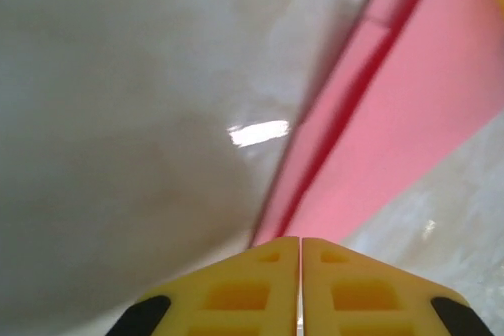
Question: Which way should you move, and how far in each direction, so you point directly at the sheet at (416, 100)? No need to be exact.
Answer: Right by 4 centimetres; up by 2 centimetres.

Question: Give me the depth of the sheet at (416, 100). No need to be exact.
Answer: ~12 centimetres.

